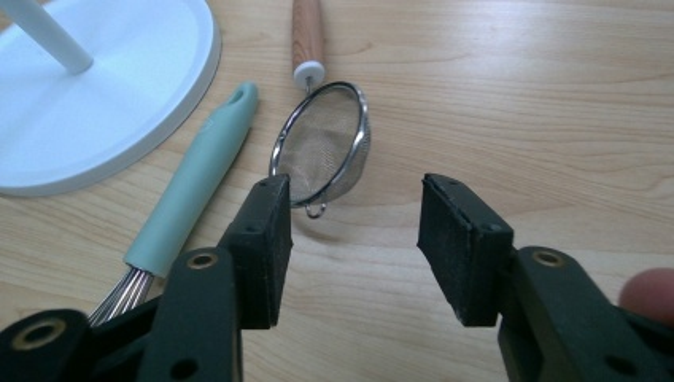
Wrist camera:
how long is the thing, the teal handle
Give it in cm. Round it.
12 cm
how wide would u say the teal handle is
Give it in cm. Round it.
2 cm
Straight-line distance, the sieve seen at (321, 147) to the teal handle seen at (159, 241), in cm? Round it.
10 cm
Determine whether the sieve or the teal handle is closer to the camera.
the teal handle
